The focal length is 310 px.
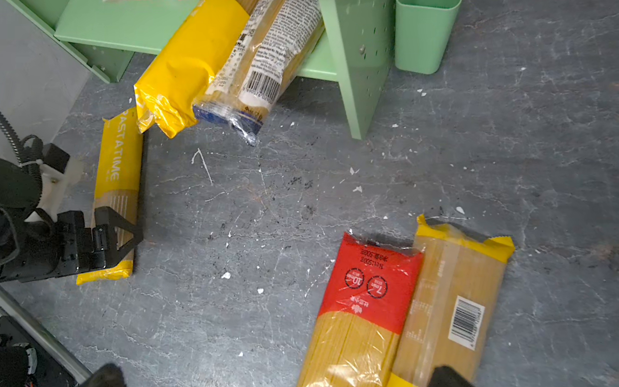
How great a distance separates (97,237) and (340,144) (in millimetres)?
313

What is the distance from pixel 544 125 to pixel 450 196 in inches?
4.77

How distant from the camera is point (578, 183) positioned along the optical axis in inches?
13.44

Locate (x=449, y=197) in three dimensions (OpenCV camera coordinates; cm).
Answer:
(15.5, 0.5, 36.5)

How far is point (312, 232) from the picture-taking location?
0.39 meters

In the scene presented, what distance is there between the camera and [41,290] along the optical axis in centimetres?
46.4

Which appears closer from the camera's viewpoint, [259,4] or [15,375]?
[259,4]

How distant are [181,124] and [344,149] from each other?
20.6 cm

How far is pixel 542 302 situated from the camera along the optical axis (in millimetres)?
315

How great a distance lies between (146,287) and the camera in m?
0.42

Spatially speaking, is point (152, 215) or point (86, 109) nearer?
point (152, 215)

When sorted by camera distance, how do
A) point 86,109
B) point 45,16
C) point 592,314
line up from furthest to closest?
point 86,109 → point 45,16 → point 592,314

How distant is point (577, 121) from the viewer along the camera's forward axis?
360mm

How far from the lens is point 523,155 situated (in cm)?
36.2

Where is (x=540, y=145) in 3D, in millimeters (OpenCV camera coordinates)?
(246, -48, 361)

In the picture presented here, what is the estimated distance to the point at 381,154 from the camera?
400mm

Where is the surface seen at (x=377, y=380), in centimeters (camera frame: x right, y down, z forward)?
(6.1, 16.4, 29.5)

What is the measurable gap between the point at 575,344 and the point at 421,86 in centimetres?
29.5

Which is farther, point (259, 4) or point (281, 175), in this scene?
point (281, 175)

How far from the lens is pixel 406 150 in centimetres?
39.4

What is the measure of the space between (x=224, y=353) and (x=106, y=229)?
0.636ft

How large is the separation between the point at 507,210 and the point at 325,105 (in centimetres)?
24.7

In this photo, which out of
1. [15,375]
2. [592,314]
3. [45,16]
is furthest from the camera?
[45,16]
